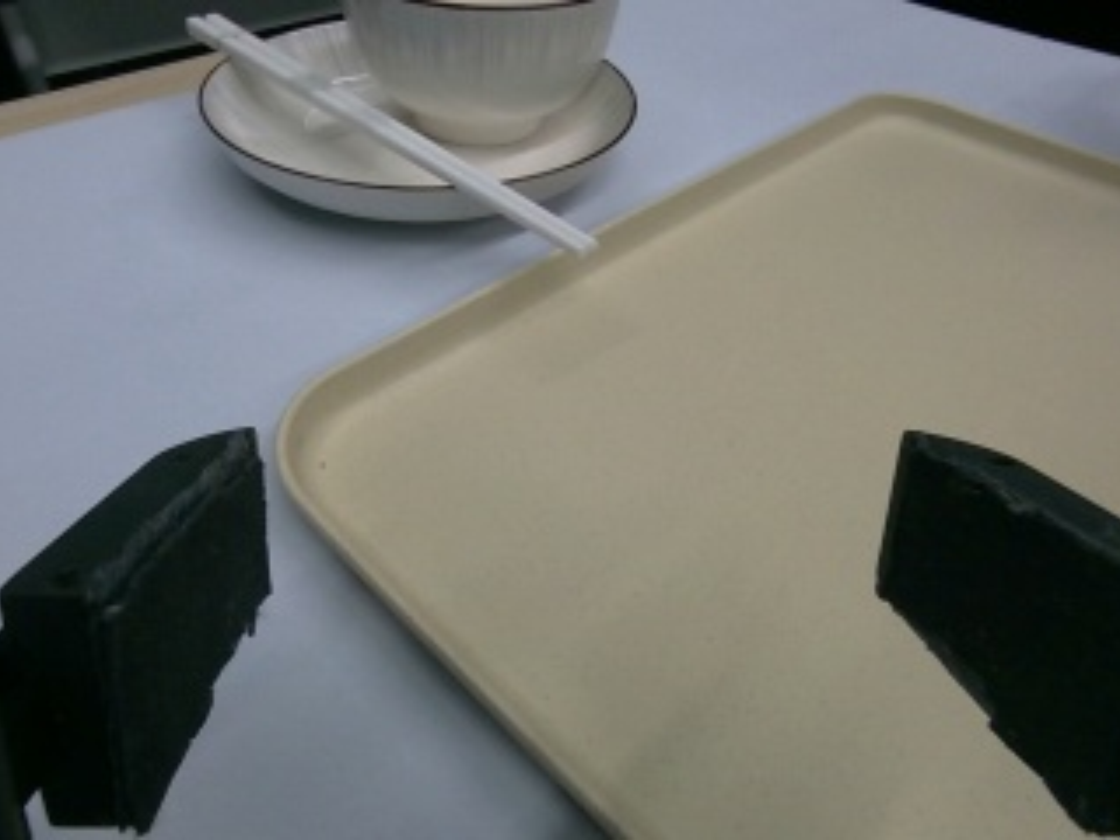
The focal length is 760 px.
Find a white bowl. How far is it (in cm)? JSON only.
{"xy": [484, 61], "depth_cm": 28.0}
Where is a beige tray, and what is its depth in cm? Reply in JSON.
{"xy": [586, 470], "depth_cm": 21.2}
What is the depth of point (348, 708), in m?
0.163
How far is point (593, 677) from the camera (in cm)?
16.9
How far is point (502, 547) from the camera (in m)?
0.192
